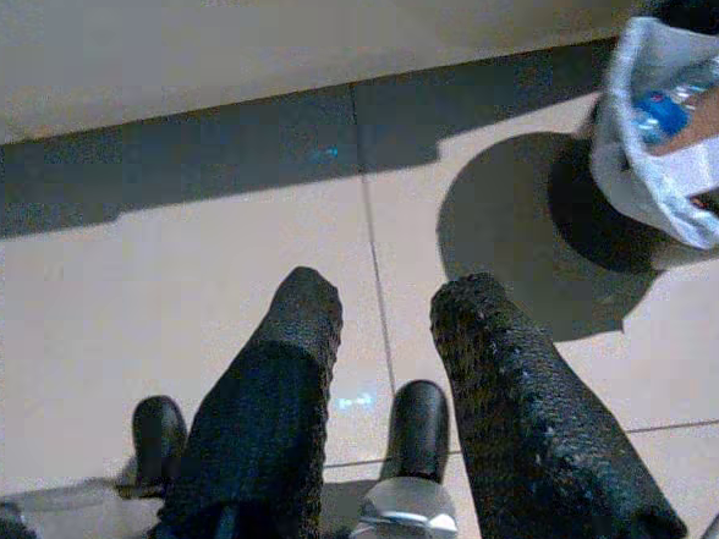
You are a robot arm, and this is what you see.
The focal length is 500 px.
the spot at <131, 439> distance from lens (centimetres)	64.9
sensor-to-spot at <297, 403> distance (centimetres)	6.4
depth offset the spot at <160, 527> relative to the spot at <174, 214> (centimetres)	-64.0
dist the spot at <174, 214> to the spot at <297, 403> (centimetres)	69.2
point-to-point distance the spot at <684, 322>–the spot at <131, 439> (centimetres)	73.2
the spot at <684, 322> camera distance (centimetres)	61.3
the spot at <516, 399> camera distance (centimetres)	6.4
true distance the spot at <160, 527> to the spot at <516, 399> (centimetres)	4.7
